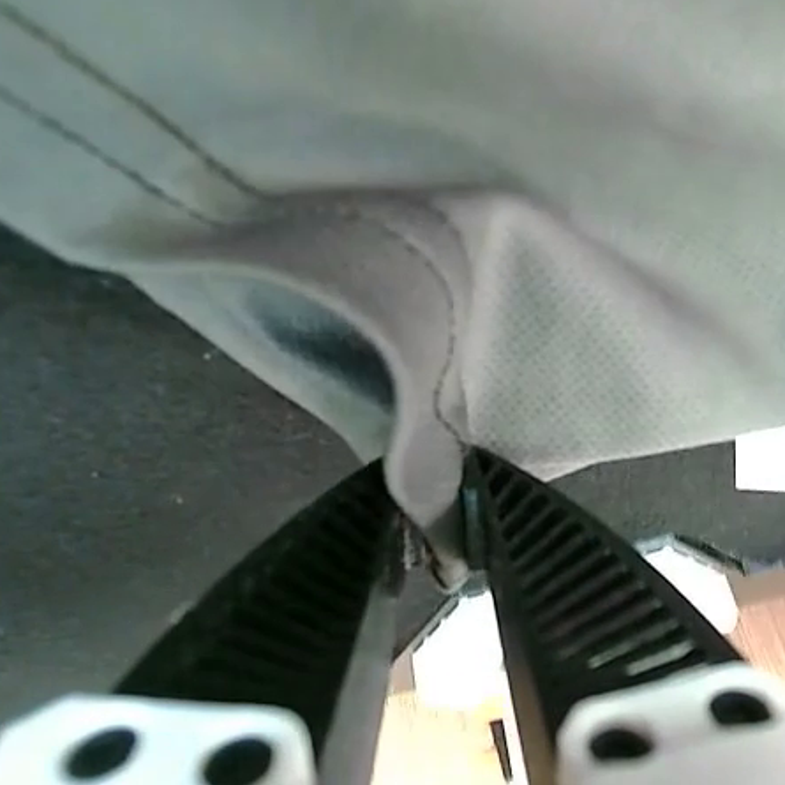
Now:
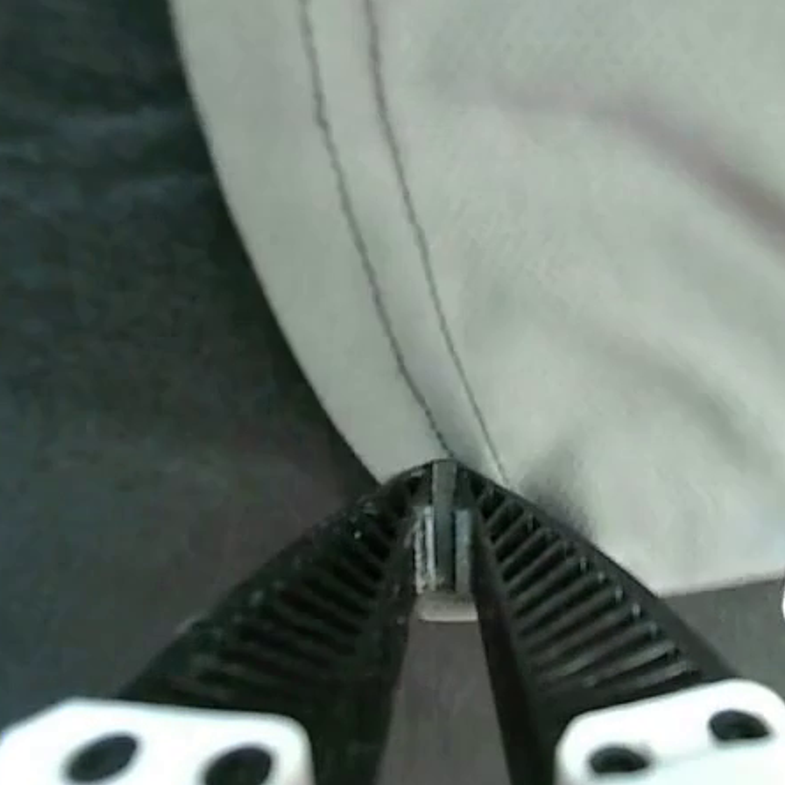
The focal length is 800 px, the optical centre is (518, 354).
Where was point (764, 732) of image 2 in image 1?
on the gripper
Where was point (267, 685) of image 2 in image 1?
on the gripper
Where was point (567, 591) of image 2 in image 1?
on the gripper
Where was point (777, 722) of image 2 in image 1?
on the gripper
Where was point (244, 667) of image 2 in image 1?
on the gripper
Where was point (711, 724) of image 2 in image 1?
on the gripper
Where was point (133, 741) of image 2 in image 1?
on the gripper
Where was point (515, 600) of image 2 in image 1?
on the gripper
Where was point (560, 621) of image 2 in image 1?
on the gripper
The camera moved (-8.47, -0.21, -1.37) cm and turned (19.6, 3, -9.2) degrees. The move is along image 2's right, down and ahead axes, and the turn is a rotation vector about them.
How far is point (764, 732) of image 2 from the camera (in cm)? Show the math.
In image 1: it moves with the camera, so can't triangulate
Depth by eye ≈ 7.6 cm
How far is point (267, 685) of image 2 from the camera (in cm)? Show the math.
In image 1: it moves with the camera, so can't triangulate
Depth by eye ≈ 8.0 cm
